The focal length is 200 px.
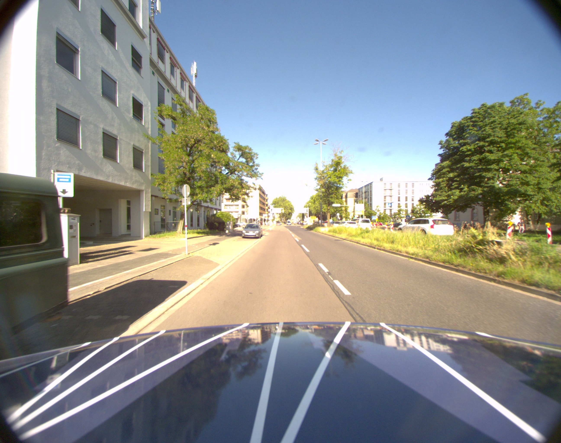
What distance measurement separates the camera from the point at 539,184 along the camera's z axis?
861 inches

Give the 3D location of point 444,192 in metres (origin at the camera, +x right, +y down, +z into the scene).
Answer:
(23.21, -4.50, 28.13)

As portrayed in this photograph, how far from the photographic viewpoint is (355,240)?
13936mm

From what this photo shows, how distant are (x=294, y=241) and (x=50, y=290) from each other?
49.8 ft

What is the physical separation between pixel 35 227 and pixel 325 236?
2097 centimetres

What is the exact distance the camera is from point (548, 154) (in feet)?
82.2

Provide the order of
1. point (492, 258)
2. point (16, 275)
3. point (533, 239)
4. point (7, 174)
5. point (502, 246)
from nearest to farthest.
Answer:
1. point (16, 275)
2. point (492, 258)
3. point (502, 246)
4. point (7, 174)
5. point (533, 239)

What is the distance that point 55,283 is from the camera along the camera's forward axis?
6.63ft

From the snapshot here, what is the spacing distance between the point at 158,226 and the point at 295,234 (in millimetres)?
15505

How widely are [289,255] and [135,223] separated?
1345 centimetres

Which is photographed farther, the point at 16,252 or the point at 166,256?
the point at 166,256

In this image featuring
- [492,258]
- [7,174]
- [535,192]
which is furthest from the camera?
[535,192]

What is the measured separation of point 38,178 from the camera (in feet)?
28.3

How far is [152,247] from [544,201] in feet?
155

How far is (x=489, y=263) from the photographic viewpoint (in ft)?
17.0

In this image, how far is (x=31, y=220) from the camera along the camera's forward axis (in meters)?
1.88

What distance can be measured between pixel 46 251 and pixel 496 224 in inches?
1969

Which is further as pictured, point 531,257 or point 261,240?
point 261,240

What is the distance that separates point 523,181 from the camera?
72.5 ft

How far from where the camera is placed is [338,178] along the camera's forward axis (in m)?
23.3

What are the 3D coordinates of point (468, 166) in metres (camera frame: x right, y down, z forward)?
(23.29, -7.20, 24.62)

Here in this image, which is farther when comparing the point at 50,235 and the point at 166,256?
the point at 166,256

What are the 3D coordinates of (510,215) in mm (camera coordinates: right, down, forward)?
(33956, -1278, 29268)
